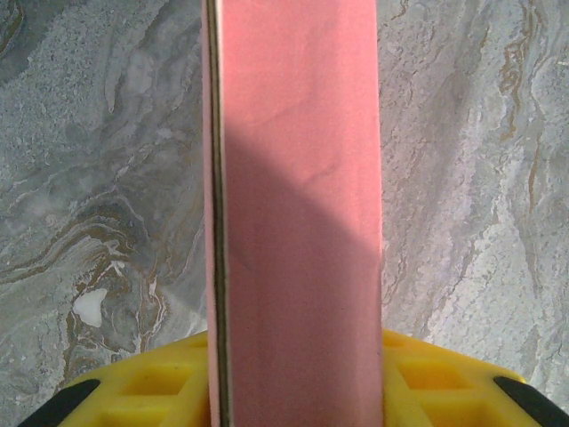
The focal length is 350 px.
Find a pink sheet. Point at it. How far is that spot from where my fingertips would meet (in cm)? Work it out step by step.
Where the fingertips would meet: pixel (293, 345), depth ~ 9.3 cm
Pink sheet: pixel (299, 124), depth ~ 5.9 cm
Ahead = object depth - fingertip depth = 5.9 - 9.3 = -3.4 cm
Right of the fingertips ~ 0.0 cm
Down from the fingertips ~ -5.0 cm
Total distance = sqrt(ahead**2 + right**2 + down**2) = sqrt((-3.4)**2 + 0.0**2 + (-5.0)**2) = 6.0 cm
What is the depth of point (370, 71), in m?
0.060
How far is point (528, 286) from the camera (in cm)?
18.4
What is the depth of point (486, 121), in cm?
18.7
